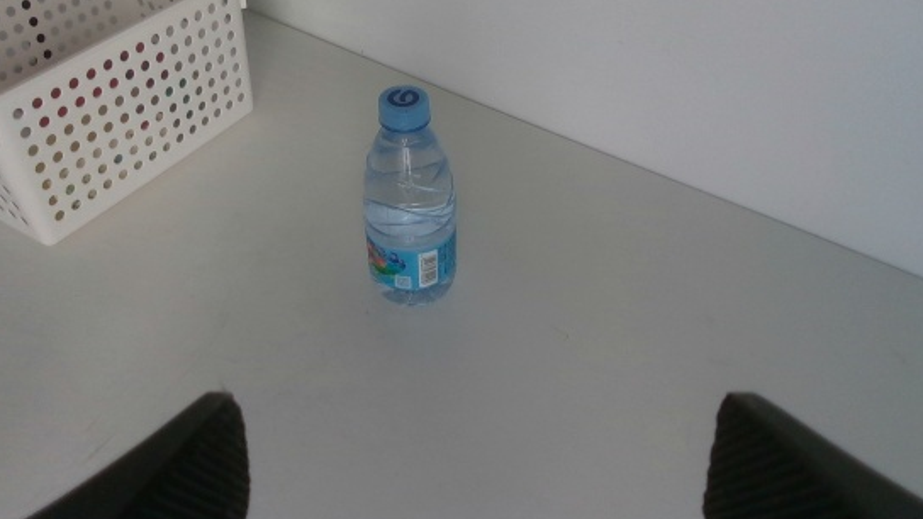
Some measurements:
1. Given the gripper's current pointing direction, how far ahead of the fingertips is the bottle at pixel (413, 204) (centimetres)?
35.8 cm
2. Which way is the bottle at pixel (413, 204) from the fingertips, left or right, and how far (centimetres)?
left by 2.5 cm
